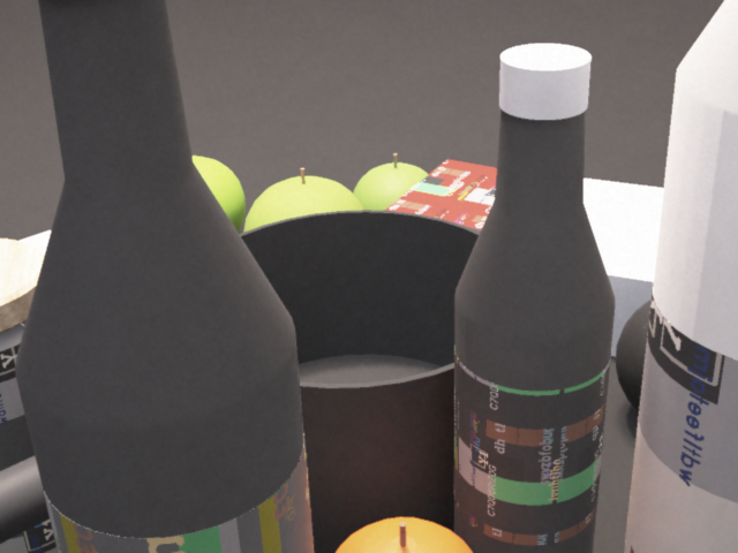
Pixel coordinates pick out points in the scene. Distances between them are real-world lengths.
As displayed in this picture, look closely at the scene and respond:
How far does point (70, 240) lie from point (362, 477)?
0.23 meters

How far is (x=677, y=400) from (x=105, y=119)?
0.694 ft

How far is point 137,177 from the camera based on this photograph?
0.801ft

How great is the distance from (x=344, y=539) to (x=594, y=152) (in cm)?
50.9

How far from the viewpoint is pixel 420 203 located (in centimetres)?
63.6

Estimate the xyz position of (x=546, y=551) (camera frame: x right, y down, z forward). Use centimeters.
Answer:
(7.1, 11.1, 41.7)

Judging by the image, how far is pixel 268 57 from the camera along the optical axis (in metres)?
1.15

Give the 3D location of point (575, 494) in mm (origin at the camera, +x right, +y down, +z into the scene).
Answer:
(81, 86, 408)

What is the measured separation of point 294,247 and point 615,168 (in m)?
0.37

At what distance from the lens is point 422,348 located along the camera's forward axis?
0.59 metres

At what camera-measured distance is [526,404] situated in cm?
38.3

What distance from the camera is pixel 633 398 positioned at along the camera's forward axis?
1.715 feet

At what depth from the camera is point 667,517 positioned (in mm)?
368

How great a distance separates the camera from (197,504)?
26.5 cm

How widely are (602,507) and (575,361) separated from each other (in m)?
0.14

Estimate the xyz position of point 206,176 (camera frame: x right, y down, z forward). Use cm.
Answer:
(-11.0, -6.8, 70.1)

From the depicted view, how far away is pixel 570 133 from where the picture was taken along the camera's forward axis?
34.9 cm

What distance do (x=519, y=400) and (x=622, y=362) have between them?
0.16 metres
